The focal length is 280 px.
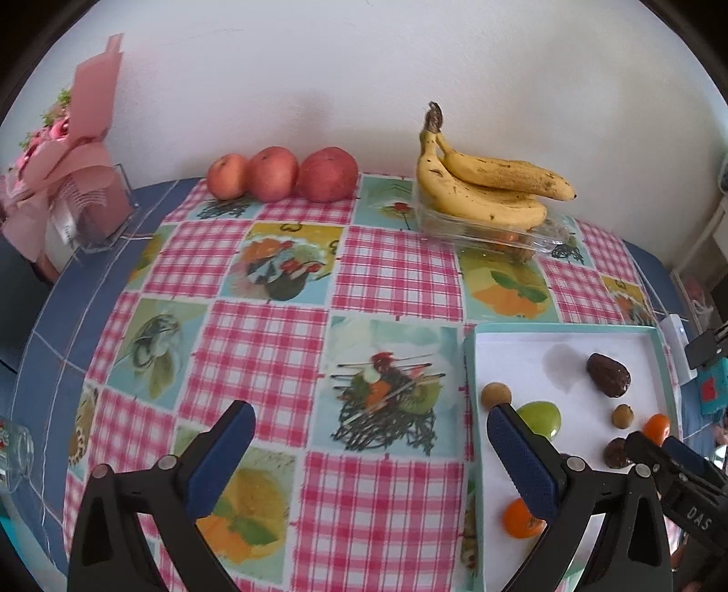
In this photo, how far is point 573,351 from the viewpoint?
0.748 feet

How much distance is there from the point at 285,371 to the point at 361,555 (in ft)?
0.530

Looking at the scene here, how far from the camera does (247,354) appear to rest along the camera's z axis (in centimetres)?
22.8

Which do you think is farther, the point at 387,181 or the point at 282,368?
the point at 387,181

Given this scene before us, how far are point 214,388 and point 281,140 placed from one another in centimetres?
35.8

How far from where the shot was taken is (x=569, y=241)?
33.4 cm

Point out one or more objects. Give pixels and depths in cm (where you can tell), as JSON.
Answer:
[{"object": "tray", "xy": [560, 327], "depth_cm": 21.6}, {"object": "glass jar", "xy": [14, 456]}, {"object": "pink wrapped bouquet", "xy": [68, 182]}, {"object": "clear plastic box", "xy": [542, 239]}]

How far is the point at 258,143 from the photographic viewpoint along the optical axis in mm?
350

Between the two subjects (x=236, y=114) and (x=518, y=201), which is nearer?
(x=518, y=201)

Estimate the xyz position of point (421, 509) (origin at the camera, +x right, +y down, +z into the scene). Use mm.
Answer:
(39, 140, 170)

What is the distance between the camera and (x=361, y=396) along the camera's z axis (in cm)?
21.6

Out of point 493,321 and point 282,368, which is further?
point 493,321

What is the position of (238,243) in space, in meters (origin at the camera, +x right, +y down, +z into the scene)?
(-0.151, -0.089, 0.291)

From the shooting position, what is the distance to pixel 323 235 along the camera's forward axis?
0.302 metres

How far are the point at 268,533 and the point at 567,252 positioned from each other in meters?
0.474

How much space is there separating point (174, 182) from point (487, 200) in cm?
53.1

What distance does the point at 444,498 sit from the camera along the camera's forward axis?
0.571 feet

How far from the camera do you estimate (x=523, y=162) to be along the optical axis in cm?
25.5
